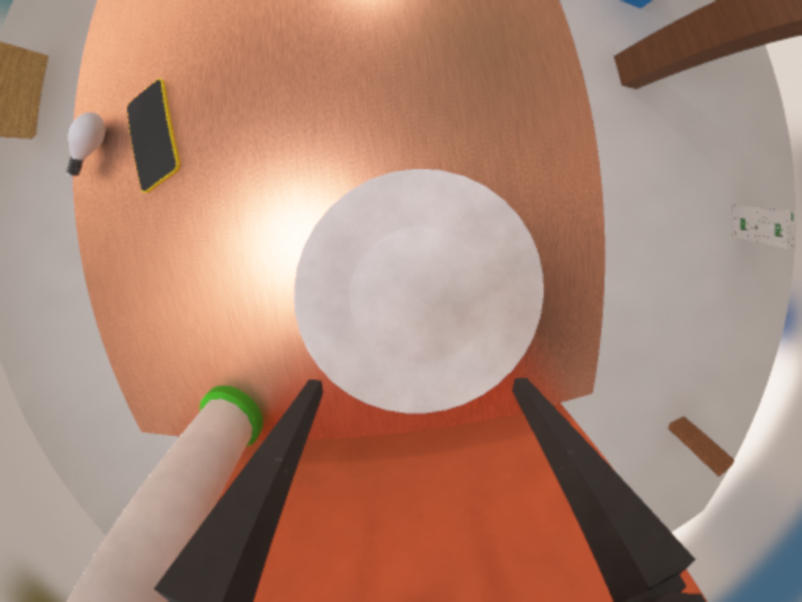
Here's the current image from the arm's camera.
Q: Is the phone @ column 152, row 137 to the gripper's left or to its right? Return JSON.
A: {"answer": "left"}
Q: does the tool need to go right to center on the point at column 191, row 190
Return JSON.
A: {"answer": false}
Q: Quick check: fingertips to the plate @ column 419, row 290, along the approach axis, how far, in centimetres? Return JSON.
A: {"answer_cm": 17}
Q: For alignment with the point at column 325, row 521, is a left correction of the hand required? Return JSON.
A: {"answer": true}
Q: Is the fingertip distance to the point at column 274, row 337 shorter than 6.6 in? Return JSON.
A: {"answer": false}
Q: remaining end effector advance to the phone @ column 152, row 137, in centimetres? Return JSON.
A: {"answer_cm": 16}
